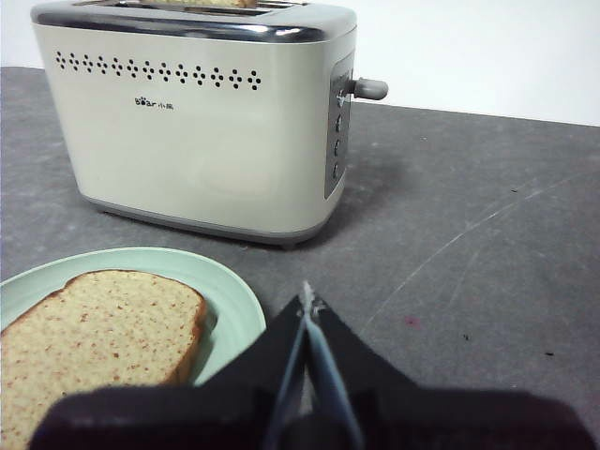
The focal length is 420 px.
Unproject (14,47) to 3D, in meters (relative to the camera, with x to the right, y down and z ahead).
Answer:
(-0.612, -0.369, 0.880)

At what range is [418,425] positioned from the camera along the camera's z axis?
0.053m

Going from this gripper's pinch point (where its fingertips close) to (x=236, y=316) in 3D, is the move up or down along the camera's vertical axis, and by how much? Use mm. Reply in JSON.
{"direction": "down", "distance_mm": 37}

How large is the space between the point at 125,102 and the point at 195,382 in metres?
0.210

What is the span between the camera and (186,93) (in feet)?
0.986

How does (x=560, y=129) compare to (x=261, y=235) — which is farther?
(x=560, y=129)

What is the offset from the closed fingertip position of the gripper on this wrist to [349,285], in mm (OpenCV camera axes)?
(33, 23, 197)

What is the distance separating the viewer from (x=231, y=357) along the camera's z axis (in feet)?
0.873

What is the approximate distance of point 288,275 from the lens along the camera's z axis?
1.114 feet

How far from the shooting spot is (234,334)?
0.916 feet

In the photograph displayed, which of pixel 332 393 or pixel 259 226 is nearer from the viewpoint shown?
pixel 332 393

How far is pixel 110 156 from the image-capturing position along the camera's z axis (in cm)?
35.4

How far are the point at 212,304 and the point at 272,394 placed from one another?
0.769ft

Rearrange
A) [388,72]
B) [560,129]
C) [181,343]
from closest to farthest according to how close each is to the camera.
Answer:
[181,343] → [560,129] → [388,72]

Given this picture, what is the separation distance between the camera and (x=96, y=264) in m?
0.311

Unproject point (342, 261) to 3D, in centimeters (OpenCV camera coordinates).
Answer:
(3.0, 3.2, 35.7)

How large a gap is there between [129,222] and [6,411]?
0.211 m

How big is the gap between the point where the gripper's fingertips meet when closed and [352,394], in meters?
0.059

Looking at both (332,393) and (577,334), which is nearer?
(332,393)

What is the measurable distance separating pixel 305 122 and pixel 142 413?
26.9 centimetres

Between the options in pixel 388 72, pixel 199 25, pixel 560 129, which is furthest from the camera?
pixel 388 72

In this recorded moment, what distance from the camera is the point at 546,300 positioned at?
1.053 feet

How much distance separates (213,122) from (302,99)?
67mm

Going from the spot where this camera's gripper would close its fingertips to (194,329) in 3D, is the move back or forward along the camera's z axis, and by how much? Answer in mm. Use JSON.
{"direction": "forward", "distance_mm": 129}

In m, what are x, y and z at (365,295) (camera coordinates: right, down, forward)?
(0.044, 0.055, 0.321)

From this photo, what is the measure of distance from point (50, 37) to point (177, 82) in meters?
0.109

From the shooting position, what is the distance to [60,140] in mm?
566
